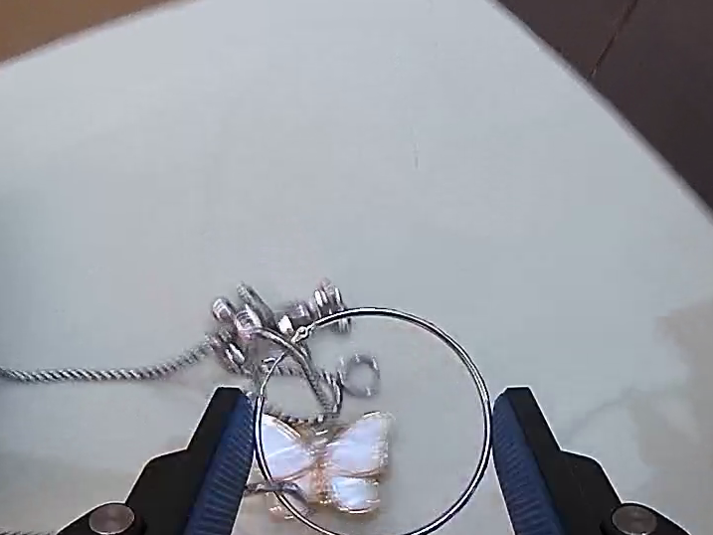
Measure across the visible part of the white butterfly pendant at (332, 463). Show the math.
Physical span ≈ 3.2 cm
Edge pixels: (268, 464), (386, 463)
Span in the image = √((386 - 268)² + (464 - 463)²) = 118 px
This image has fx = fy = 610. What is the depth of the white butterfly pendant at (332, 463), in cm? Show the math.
Distance from the camera = focal length × physical span / span in the image = 610 × 3.2 / 118 = 16.5 cm
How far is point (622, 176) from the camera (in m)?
0.242
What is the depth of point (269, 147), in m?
0.215
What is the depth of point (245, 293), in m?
0.183
